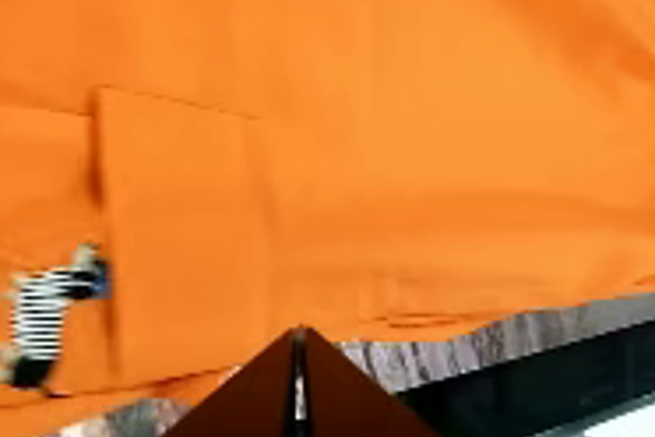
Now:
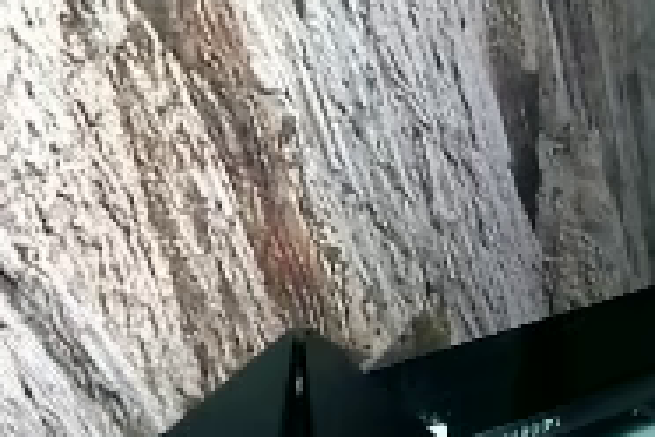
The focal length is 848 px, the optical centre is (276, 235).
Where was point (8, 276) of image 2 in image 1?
out of view
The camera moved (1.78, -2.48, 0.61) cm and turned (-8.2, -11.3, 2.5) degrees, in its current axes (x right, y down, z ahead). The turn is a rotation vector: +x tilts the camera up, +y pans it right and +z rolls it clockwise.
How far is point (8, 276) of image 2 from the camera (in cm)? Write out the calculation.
In image 1: out of view, so can't triangulate
Depth by eye ≈ 26.9 cm
